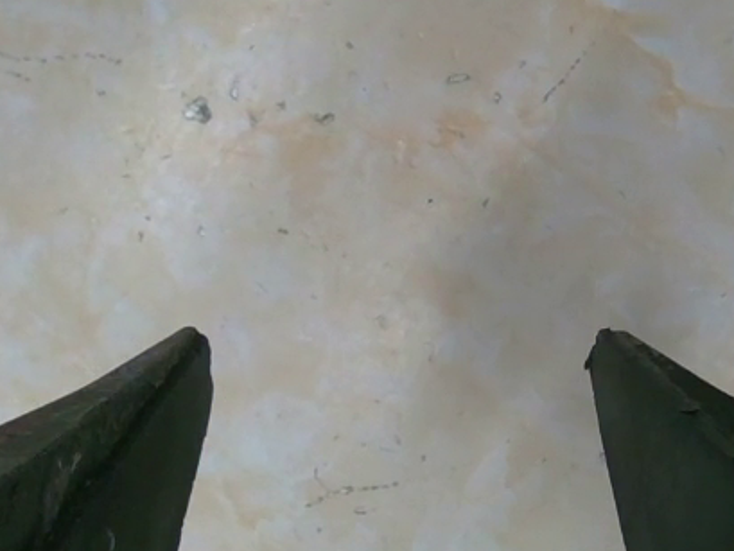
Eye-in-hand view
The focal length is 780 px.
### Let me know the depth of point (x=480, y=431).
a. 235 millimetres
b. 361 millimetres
a

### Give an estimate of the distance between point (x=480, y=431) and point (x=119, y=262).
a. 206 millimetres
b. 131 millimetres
b

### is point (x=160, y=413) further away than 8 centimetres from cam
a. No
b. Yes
b

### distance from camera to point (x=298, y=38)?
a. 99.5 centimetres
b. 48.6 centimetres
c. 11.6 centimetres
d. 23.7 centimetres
d

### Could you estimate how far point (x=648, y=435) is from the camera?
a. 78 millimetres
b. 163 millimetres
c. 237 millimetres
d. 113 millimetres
d

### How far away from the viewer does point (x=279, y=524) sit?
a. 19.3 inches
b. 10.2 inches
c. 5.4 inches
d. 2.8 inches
b

